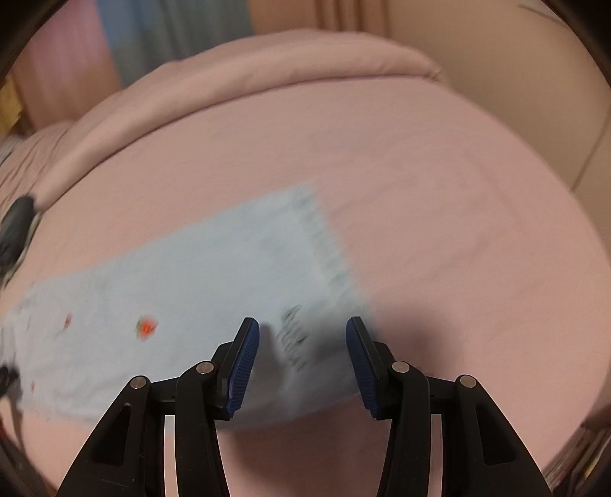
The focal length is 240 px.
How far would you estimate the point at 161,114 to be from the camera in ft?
1.089

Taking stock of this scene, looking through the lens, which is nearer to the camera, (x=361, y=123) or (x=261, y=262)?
(x=261, y=262)

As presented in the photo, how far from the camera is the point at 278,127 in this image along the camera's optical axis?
236 mm

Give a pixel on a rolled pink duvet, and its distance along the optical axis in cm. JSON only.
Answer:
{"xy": [267, 80], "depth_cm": 33.3}

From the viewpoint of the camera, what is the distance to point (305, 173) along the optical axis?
0.579 feet

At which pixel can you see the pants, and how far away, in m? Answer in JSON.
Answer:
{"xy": [237, 291], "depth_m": 0.129}

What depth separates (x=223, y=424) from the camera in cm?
9.1

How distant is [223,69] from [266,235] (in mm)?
398

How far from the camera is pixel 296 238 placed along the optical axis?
141 mm

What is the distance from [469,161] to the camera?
0.161m

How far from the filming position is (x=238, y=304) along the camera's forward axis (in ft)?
0.410

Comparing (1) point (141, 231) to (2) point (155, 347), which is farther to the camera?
(1) point (141, 231)

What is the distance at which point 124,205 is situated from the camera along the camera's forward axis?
0.697 feet

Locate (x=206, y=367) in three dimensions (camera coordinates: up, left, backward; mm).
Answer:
(-39, 35, -72)

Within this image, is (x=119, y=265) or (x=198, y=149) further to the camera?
(x=198, y=149)

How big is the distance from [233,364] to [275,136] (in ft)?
0.726

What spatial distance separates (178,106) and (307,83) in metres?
0.246

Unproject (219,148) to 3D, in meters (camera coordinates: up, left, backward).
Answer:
(0.122, 0.096, -0.232)

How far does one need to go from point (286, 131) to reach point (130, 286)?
0.690 ft
